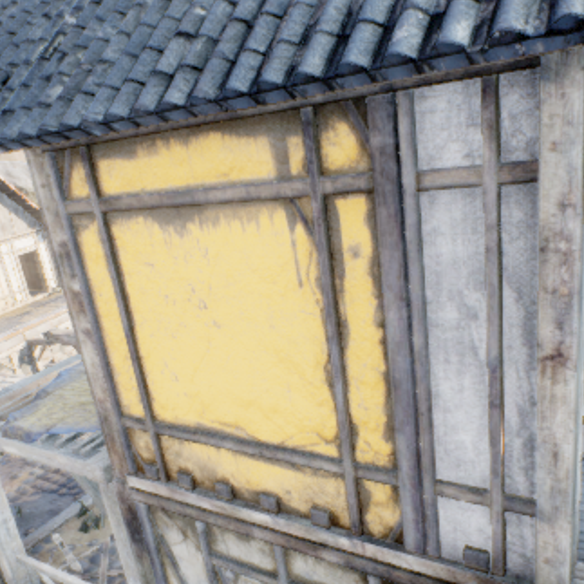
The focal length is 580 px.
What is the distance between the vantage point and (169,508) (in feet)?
15.5

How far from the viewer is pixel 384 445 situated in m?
3.47

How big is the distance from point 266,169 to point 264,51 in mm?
777

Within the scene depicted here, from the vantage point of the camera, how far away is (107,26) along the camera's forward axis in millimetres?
3607

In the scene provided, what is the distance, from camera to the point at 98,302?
450 cm

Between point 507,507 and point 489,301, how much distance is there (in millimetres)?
1193

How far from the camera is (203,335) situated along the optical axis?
4.01m

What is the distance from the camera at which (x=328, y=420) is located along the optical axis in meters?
3.64

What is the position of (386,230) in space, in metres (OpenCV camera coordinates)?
(0.48, -0.30, 3.03)

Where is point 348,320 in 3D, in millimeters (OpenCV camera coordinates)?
(323, 182, 3352)

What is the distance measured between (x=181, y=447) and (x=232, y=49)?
2981 millimetres

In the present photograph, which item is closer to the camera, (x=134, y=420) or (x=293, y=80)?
(x=293, y=80)

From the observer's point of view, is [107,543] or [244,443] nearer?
[244,443]

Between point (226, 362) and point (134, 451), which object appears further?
point (134, 451)

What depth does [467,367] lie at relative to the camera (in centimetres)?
305

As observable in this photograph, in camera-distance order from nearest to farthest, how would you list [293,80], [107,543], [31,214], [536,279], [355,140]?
[293,80] → [536,279] → [355,140] → [107,543] → [31,214]

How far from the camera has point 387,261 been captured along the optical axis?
10.1ft

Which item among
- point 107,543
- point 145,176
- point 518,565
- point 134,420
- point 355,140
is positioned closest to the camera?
point 355,140

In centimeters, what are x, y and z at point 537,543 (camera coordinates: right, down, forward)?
(133, 137, 304)

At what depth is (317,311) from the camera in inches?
136

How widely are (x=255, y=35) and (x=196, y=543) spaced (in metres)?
3.93

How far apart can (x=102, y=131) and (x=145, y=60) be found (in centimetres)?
43

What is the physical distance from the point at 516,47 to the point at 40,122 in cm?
260
